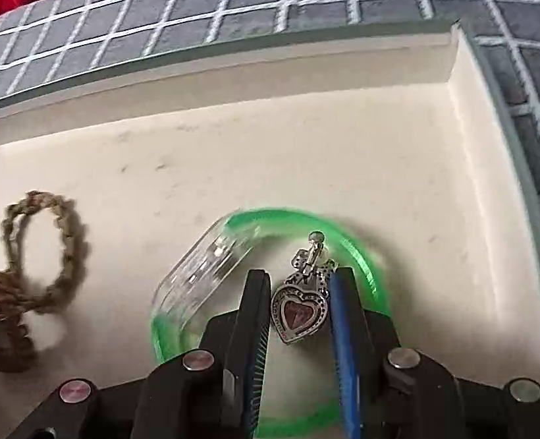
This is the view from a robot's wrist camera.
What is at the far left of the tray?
A brown, twisted loop

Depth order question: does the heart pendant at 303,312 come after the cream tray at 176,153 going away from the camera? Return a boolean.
False

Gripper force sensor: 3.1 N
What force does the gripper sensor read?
3.1 N

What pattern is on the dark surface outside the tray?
A grid of pale lines

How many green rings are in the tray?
There is one green ring.

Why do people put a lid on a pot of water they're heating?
A lid keeps heat in, so the water boils sooner.

